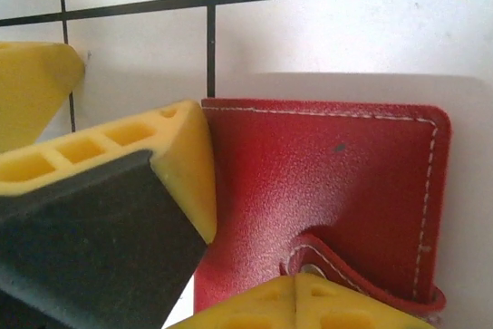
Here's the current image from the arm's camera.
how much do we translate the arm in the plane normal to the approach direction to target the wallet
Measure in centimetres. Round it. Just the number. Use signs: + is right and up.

[+1, +3]

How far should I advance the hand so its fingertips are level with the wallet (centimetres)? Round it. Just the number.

1

